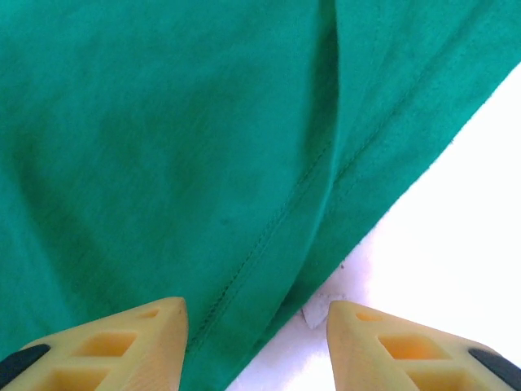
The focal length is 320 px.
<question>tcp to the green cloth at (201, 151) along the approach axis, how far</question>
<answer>3.4 cm</answer>
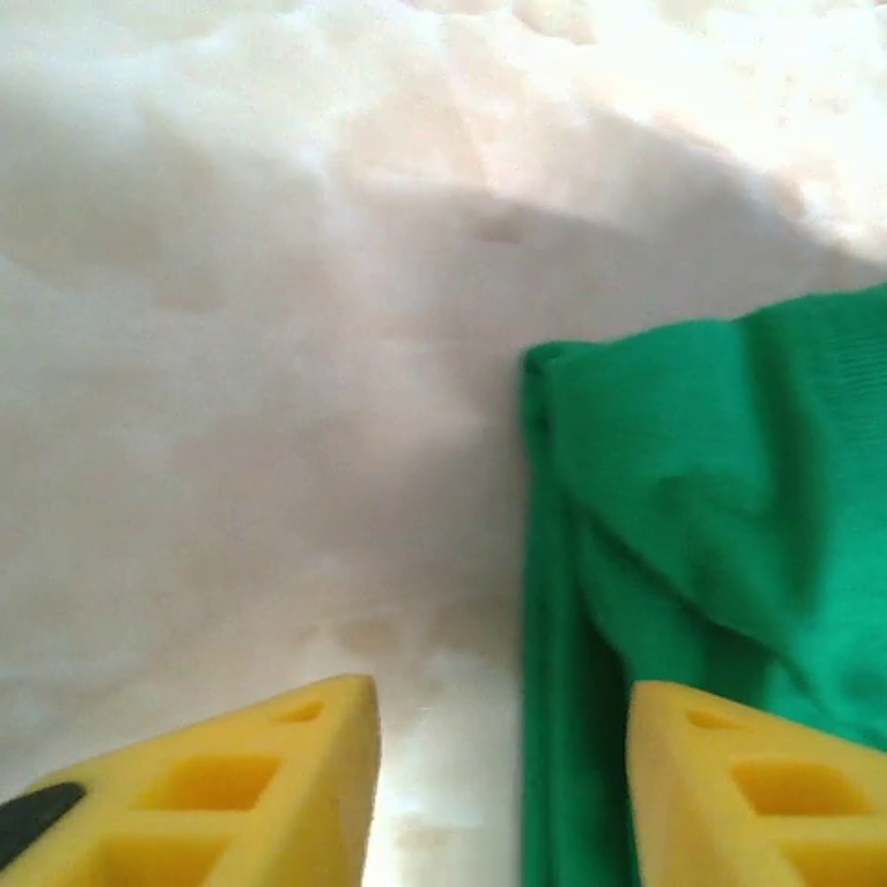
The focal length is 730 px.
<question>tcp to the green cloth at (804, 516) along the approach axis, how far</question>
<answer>3.1 cm</answer>
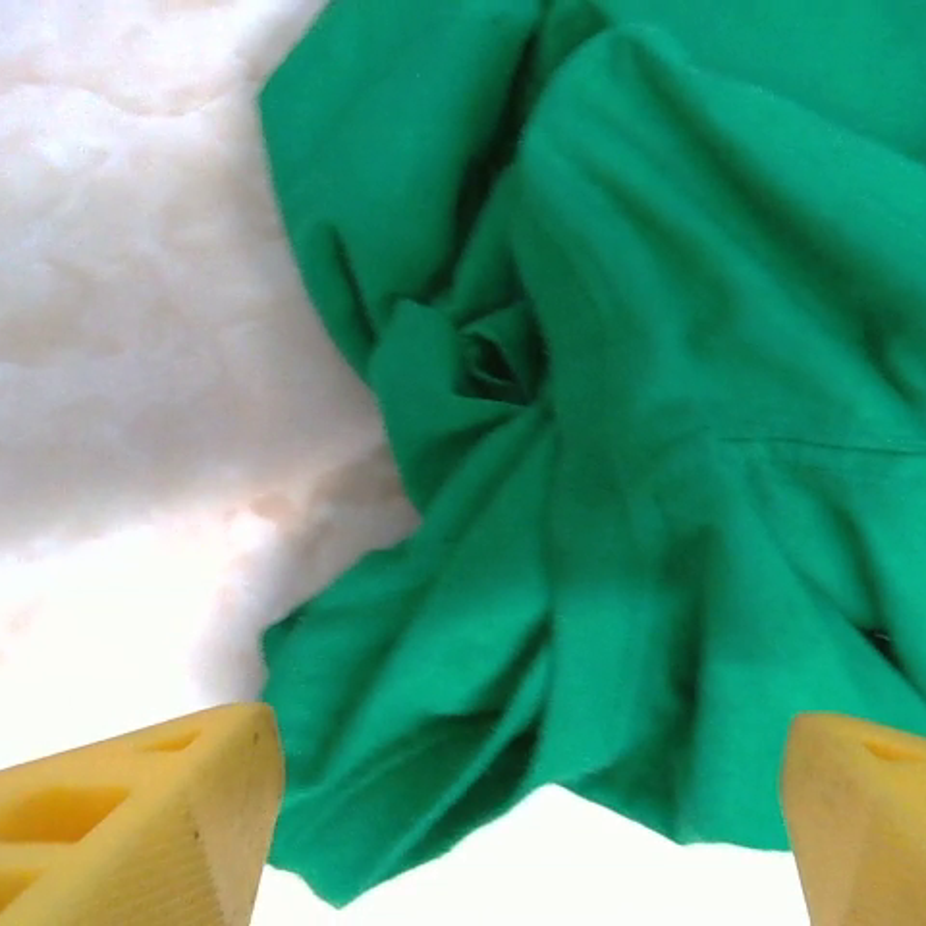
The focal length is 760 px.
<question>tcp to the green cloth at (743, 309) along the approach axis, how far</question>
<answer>8.4 cm</answer>
